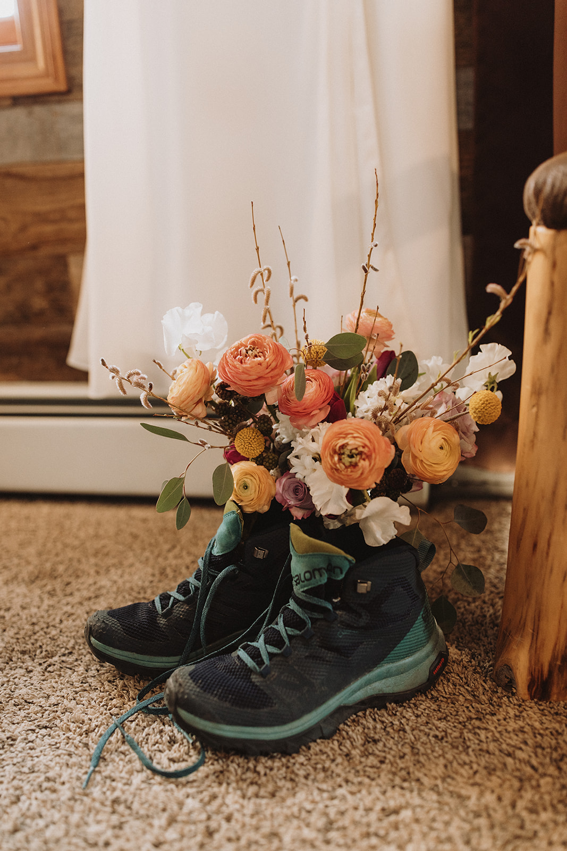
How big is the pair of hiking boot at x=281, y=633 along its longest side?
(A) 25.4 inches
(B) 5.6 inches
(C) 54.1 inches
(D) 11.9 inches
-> (D) 11.9 inches
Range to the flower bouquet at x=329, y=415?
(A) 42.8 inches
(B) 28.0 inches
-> (B) 28.0 inches
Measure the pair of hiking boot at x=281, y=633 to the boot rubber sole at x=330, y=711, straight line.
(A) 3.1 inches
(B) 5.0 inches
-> (A) 3.1 inches
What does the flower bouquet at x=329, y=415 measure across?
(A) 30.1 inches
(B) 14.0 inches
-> (B) 14.0 inches
